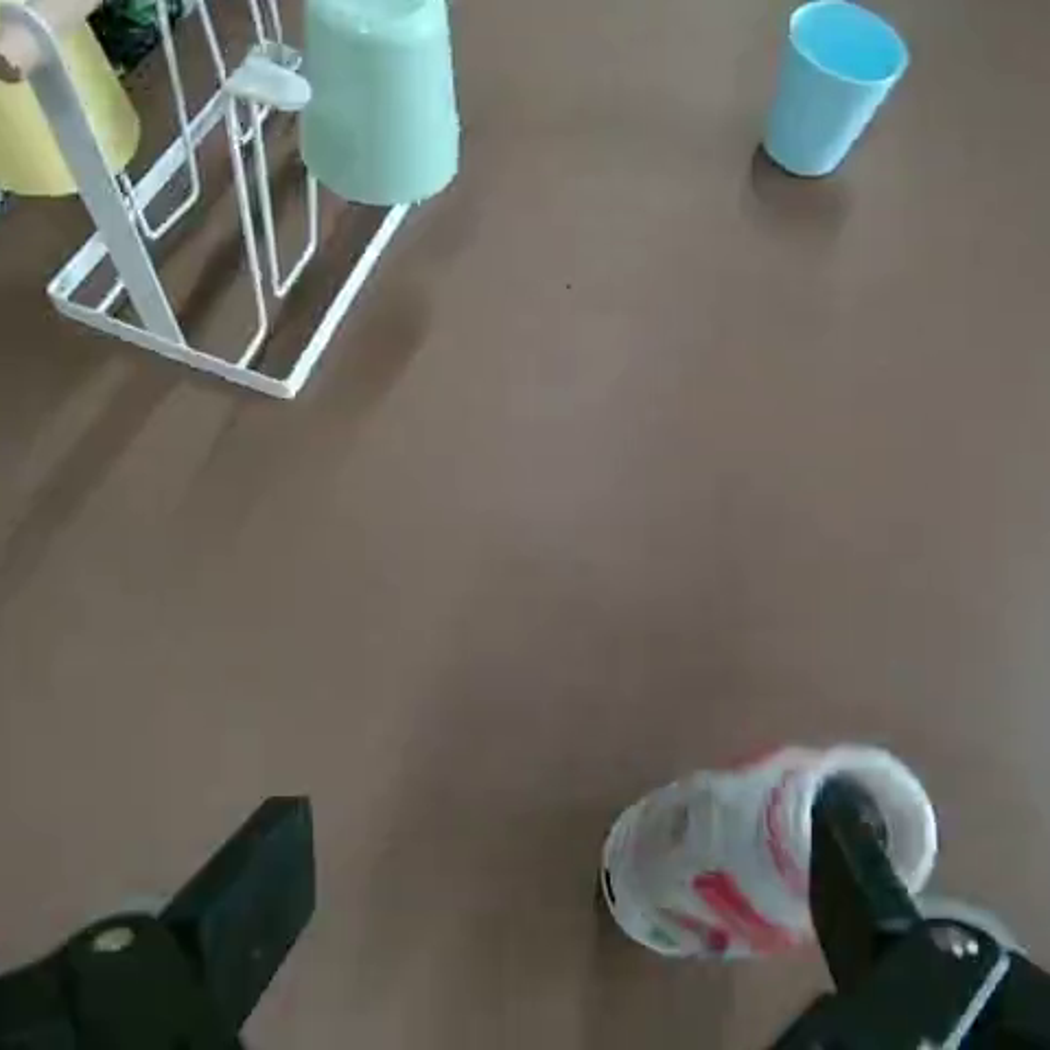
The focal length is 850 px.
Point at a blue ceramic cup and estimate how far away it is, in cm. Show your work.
Location: (817, 130)
Endpoints: (777, 78), (881, 101)
Apparent span = √((881 − 777)² + (101 − 78)²) = 107 px
Physical span ≈ 6.8 cm
Depth = focal length × physical span ÷ apparent span = 850 × 6.8 ÷ 107 = 54.0 cm
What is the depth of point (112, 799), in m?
0.35
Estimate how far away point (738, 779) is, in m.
0.25
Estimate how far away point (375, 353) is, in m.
0.46
